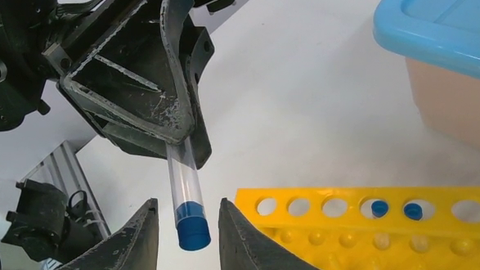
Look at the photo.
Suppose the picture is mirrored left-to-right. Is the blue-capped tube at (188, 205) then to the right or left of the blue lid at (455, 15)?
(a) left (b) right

b

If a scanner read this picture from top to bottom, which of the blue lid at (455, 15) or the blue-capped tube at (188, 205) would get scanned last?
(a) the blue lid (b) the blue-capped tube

b

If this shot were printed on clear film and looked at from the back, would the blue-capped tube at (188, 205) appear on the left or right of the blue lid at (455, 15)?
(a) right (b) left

a

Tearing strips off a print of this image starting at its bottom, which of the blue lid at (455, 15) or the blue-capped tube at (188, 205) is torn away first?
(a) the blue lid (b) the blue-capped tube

b

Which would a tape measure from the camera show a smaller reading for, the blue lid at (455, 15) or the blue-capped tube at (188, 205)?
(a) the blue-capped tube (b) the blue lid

a

